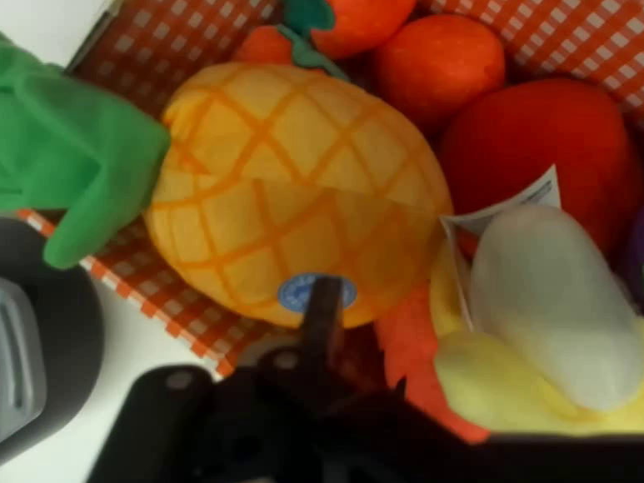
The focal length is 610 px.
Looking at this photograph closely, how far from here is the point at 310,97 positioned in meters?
0.178

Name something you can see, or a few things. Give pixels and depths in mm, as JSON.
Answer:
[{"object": "pineapple plush", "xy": [301, 186], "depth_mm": 170}, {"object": "banana", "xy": [551, 311], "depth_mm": 159}]

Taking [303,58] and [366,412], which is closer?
[366,412]

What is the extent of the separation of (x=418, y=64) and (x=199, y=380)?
6.57 inches

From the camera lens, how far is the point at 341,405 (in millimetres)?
96

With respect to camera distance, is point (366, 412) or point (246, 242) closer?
point (366, 412)

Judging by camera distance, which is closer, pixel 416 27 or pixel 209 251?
pixel 209 251

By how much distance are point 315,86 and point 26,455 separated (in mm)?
261

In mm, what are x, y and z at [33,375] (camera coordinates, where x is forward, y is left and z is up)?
(231, 101, -47)

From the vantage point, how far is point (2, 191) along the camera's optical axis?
0.195 m

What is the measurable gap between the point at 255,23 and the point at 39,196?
0.115 meters

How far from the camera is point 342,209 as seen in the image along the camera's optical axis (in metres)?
0.172

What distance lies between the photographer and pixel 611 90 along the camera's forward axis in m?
0.221

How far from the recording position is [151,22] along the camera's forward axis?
0.698 ft

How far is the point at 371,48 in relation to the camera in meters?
0.250

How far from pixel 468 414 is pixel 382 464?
0.288ft

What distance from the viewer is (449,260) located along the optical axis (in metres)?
0.191

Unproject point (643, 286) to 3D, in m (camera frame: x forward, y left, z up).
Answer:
(0.188, -0.103, -0.015)
